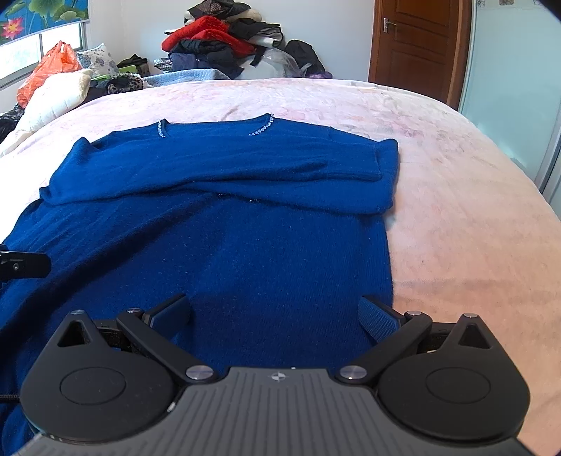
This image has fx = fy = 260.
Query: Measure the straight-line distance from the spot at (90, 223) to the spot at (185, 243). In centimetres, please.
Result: It comes to 11.2 cm.
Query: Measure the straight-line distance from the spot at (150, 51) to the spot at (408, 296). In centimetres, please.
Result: It comes to 318.5 cm.
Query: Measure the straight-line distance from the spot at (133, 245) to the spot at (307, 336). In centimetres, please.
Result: It comes to 14.3 cm.
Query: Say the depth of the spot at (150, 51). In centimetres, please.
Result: Maybe 208.3 cm.
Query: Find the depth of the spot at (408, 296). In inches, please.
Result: I'd estimate 5.9 in.
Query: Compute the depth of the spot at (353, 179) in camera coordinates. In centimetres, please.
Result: I'd say 23.4 cm.
